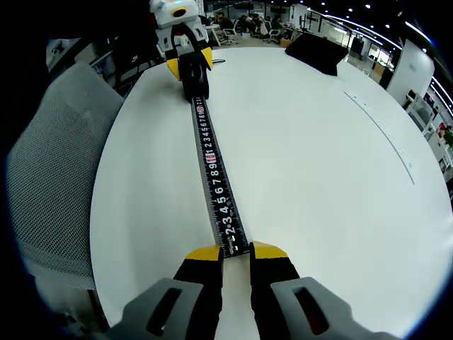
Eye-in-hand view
The tape measure is roughly 26 millimeters across.
